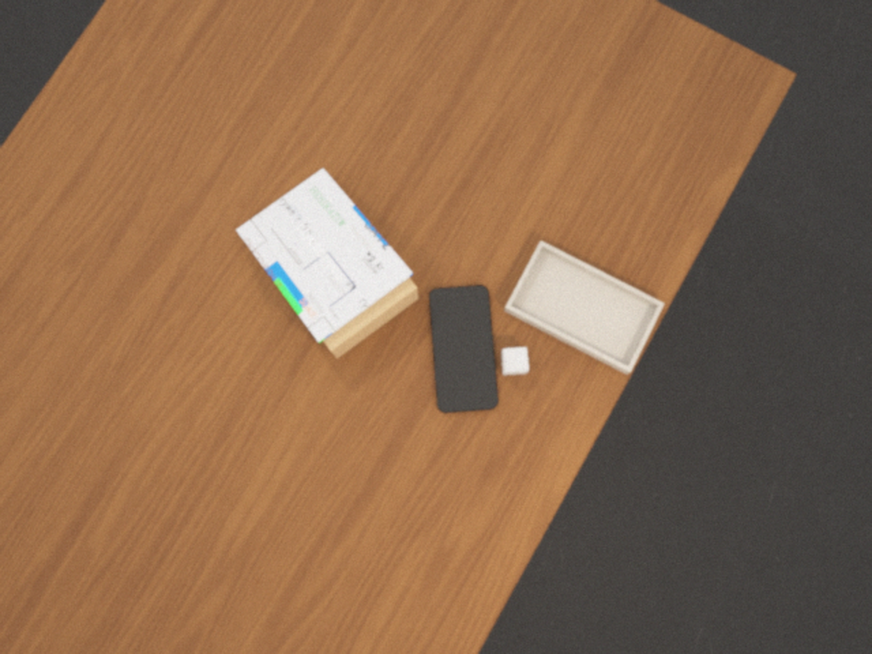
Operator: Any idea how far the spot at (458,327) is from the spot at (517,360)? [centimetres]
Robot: 8.5
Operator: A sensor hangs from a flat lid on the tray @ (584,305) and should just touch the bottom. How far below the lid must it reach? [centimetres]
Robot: 1.6
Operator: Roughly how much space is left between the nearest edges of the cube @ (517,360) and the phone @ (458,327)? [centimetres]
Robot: 0.9
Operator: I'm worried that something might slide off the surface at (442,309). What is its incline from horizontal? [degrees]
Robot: 0
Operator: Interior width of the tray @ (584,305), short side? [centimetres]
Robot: 8.6
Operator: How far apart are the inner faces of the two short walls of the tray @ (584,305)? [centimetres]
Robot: 16.0
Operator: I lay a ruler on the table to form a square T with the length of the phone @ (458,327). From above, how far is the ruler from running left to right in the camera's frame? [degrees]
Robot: 3
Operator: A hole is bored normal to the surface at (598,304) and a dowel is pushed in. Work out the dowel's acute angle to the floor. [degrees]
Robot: 90
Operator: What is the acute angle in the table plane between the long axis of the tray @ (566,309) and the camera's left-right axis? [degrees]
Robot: 28
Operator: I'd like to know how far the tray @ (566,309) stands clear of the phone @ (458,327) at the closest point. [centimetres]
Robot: 1.7
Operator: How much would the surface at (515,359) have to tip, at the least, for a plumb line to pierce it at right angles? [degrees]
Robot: 0
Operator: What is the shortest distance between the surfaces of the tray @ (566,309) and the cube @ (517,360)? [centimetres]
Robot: 3.3
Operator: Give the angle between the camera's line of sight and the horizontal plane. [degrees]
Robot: 80
